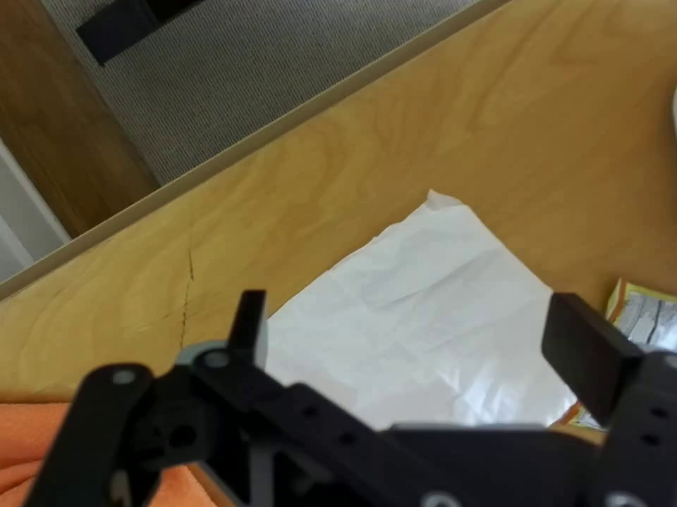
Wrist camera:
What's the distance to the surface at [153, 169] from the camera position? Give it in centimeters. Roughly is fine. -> 105 cm.
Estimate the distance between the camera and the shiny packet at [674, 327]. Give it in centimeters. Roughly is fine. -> 40 cm.
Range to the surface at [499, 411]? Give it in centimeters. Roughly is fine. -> 39 cm.
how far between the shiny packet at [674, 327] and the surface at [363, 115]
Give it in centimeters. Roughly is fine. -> 28 cm.
